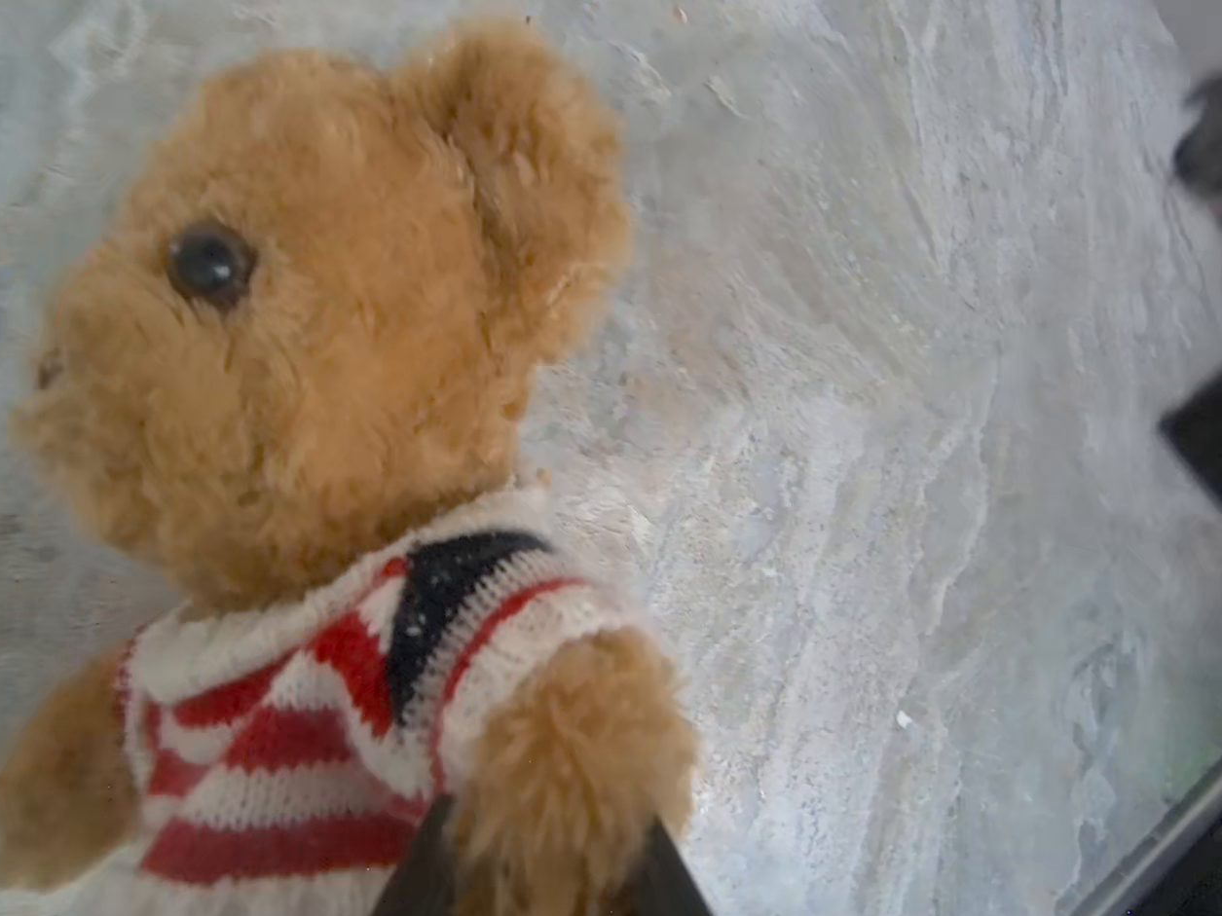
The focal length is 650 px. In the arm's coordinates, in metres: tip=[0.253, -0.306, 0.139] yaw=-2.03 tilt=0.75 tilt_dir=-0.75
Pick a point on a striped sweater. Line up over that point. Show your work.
Striped sweater: at (305, 714)
Spot straight below the gripper: (530, 829)
Gap right in the image ≈ -0.033 m
Gap up in the image ≈ 0.014 m
Image right, in the arm's axes = (cos(yaw), sin(yaw)) = (cos(-2.03), sin(-2.03)) = (-0.443, -0.896)
Image up, in the arm's axes = (-sin(yaw), cos(yaw)) = (0.896, -0.443)
Move = gap right · image right + gap up · image up = -0.033 · (-0.443, -0.896) + 0.014 · (0.896, -0.443) = (0.027, 0.023) m
New position = tip + move = (0.253, -0.306) + (0.027, 0.023) = (0.280, -0.283) m
Distance to move = √(0.027² + 0.023²) = 0.035 m
Lined up to begin with (within 0.02 m)? 0.035 ≥ 0.02, so no
